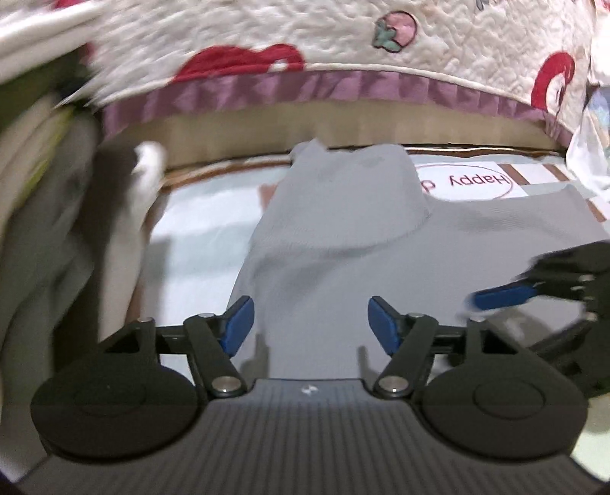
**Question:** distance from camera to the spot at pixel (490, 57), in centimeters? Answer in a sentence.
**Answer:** The estimated depth of the spot at pixel (490, 57) from the camera is 31.7 cm.

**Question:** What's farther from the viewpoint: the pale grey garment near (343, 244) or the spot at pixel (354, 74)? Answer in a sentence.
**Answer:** Of the two, the pale grey garment near (343, 244) and the spot at pixel (354, 74), the farther is the spot at pixel (354, 74).

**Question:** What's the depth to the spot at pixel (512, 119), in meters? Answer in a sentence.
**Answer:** The range from the camera to the spot at pixel (512, 119) is 0.411 m.

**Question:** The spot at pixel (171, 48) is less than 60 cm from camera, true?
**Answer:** Yes

